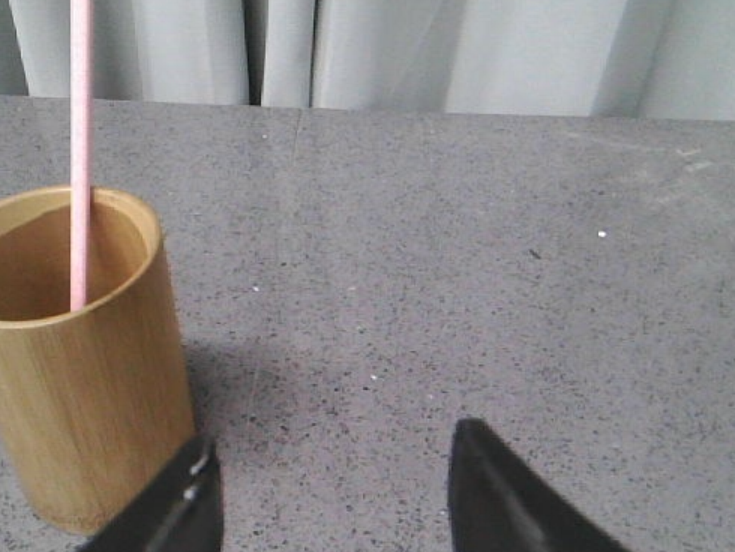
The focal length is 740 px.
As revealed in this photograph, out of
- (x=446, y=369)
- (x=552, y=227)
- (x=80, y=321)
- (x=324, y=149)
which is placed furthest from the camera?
(x=324, y=149)

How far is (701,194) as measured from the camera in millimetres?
548

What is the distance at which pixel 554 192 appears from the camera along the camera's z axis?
0.54 meters

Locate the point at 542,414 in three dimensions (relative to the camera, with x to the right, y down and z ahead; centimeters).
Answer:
(8.9, 7.1, 38.2)

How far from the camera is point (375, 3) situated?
574 mm

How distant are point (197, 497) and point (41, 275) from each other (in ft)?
0.80

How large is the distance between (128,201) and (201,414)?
0.422 feet

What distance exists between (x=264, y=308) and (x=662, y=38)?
42.9cm

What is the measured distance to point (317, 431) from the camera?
36.5 centimetres

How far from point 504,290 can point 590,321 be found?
0.05 m

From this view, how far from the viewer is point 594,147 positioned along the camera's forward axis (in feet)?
1.94

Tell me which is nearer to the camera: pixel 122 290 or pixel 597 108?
pixel 122 290

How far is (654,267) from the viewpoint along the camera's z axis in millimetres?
479

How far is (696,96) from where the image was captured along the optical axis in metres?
0.66

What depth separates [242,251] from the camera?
0.47 metres

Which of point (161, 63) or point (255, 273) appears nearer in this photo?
point (255, 273)

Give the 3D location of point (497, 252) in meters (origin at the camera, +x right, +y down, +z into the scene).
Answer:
(0.084, -0.015, 0.484)

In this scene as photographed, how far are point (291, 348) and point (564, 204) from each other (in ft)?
0.77

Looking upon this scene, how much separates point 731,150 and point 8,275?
1.752 feet

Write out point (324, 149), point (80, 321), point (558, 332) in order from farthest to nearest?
1. point (324, 149)
2. point (558, 332)
3. point (80, 321)

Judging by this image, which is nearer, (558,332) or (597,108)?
(558,332)

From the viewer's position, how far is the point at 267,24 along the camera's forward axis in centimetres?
59.0

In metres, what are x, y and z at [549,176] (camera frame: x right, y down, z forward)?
(0.135, -0.074, 0.558)
